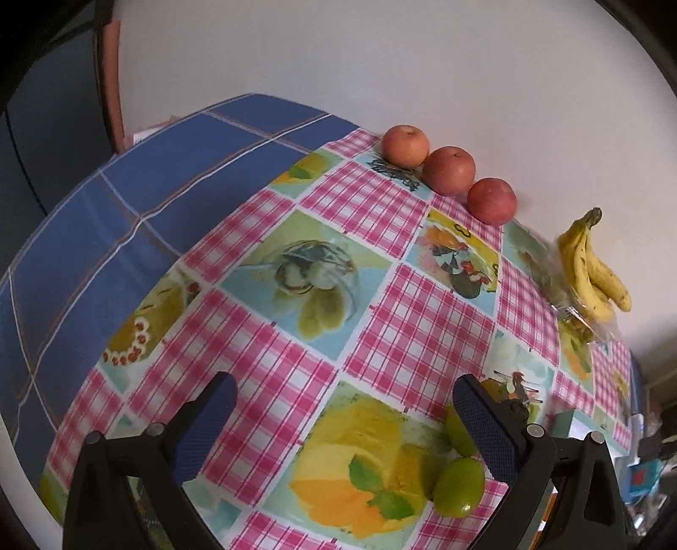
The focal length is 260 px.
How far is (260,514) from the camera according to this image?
0.119 m

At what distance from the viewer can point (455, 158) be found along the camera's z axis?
28.3 cm

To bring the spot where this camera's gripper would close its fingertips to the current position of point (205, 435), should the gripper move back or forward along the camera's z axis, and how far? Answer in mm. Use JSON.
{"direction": "back", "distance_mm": 59}

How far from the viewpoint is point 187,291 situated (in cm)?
18.0

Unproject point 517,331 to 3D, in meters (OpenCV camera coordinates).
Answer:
(0.189, 0.036, 0.234)

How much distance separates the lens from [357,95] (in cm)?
34.3

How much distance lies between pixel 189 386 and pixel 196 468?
4.14 inches

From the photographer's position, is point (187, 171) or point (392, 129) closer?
point (187, 171)

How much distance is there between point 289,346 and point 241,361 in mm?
36

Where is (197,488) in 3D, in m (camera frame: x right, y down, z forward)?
(-0.096, 0.126, 0.116)

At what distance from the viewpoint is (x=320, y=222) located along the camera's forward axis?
24.3 cm

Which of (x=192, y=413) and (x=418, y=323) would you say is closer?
(x=192, y=413)

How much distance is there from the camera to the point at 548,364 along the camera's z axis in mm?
223

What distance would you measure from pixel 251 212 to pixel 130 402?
20.0 cm

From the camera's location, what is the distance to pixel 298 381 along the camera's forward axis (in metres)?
0.171

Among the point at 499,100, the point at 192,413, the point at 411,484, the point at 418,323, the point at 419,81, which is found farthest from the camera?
the point at 419,81

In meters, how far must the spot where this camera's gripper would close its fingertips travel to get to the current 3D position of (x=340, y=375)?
0.053

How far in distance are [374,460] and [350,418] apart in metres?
0.036

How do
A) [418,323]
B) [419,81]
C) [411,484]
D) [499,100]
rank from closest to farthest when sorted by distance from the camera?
[411,484]
[418,323]
[499,100]
[419,81]

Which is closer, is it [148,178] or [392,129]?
[148,178]

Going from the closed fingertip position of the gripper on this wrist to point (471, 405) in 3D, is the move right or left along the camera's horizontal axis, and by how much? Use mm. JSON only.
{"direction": "right", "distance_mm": 49}

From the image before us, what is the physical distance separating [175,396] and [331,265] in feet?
0.536

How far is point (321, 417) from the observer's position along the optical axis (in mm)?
163

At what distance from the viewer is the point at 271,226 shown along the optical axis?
0.751ft

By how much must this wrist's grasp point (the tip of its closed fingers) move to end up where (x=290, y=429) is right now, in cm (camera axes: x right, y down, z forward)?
(-3.5, 5.2, 2.3)

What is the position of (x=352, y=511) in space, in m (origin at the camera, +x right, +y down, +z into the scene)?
(0.007, 0.146, 0.133)

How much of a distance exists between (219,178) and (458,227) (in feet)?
0.954
